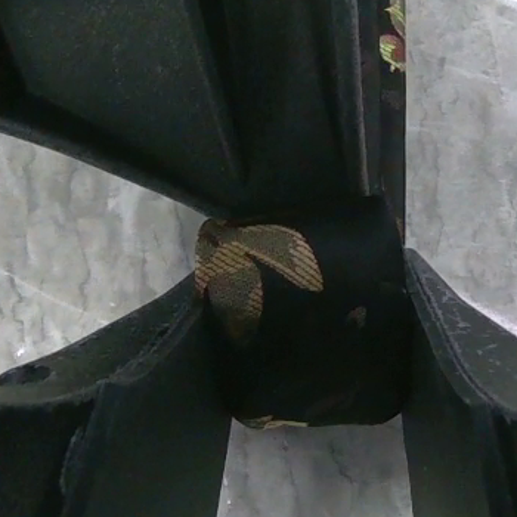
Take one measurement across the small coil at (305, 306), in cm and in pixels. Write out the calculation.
True size ≈ 3.8 cm
Endpoints: (292, 218), (324, 424)
Apparent size = sqrt((324 - 292)^2 + (424 - 218)^2) = 208 px
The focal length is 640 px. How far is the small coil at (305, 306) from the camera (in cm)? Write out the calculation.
Distance from the camera = focal length * true size / apparent size = 640 * 3.8 / 208 = 11.7 cm
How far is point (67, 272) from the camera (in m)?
0.155
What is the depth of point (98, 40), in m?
0.100
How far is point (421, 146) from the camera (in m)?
0.160
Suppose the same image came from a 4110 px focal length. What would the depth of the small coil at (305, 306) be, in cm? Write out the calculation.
Distance from the camera = focal length * true size / apparent size = 4110 * 3.8 / 208 = 75.1 cm
